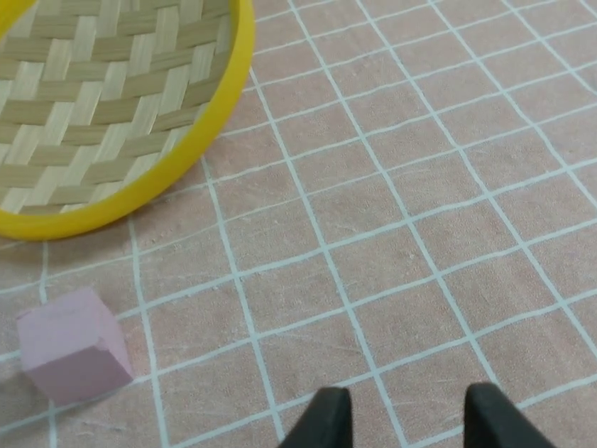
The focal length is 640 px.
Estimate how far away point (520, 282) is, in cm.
31.4
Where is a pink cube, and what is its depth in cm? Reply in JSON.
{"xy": [69, 331], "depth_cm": 28.0}
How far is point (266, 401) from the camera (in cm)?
28.8
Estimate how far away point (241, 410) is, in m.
0.29
